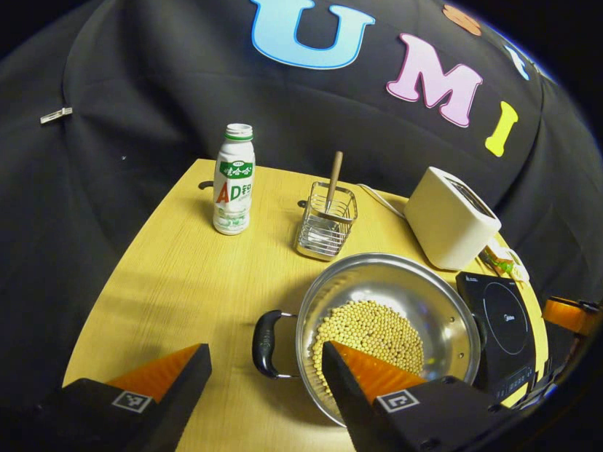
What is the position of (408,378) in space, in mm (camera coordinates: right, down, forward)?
(59, 84, 84)

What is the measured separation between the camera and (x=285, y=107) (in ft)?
1.832

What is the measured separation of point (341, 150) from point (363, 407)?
27.54 inches

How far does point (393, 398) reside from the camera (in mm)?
65

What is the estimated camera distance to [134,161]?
1.749 feet

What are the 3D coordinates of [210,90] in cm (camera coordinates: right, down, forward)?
(-21.4, -40.3, 47.1)

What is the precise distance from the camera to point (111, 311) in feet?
0.651

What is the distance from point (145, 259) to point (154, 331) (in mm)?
129

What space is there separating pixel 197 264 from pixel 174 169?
17.69 inches

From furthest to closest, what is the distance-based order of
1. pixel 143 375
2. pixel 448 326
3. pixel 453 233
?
pixel 453 233
pixel 448 326
pixel 143 375

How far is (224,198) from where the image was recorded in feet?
1.068

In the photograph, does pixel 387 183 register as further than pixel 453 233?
Yes

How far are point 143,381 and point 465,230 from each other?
0.507 meters

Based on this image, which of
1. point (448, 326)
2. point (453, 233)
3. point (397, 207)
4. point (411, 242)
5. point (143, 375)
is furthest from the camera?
point (397, 207)

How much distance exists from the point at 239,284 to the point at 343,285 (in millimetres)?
142

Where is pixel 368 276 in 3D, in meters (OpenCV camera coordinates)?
(0.099, 0.080, 0.320)

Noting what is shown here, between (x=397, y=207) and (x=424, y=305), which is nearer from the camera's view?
(x=424, y=305)

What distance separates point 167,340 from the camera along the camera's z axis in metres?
0.204

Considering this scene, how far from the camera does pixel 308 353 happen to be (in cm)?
23.9

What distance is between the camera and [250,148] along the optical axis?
0.306 meters

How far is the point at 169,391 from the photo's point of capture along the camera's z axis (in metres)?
0.066

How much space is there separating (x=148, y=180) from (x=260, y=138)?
369mm
